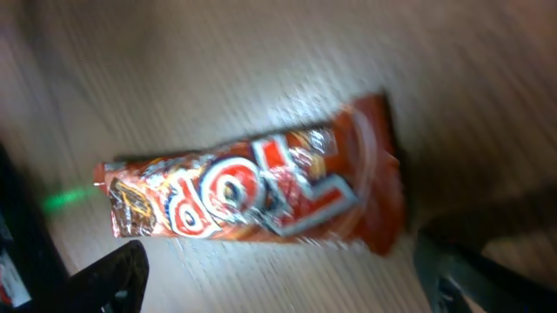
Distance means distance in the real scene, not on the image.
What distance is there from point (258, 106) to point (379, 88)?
4.8cm

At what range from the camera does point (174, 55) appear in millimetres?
133

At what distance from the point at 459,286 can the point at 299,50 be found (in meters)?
0.09

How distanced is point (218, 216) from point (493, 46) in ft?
0.35

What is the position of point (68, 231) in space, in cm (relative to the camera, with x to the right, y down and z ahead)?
(-18.2, 6.7, 24.5)

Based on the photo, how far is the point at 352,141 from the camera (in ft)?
0.28

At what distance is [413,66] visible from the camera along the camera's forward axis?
85 millimetres

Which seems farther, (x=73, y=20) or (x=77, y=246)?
(x=77, y=246)

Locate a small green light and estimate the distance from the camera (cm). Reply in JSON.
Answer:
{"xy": [64, 200], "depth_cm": 23.4}

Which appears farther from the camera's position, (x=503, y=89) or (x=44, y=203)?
(x=44, y=203)

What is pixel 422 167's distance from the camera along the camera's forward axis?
91mm

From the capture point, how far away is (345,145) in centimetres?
8.7

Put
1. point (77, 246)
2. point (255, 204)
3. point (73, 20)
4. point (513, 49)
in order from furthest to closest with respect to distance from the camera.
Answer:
point (77, 246), point (73, 20), point (255, 204), point (513, 49)

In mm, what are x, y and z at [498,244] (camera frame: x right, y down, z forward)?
(68, 27, 85)

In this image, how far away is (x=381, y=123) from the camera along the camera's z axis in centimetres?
8.9

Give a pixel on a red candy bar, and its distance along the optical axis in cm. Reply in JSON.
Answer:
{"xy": [252, 196], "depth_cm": 10.3}

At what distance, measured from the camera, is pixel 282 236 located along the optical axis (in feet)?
0.34

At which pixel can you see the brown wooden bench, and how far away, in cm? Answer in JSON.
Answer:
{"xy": [260, 60], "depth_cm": 11.1}

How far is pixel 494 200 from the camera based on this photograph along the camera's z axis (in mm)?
83

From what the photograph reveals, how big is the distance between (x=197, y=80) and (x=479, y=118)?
0.11m
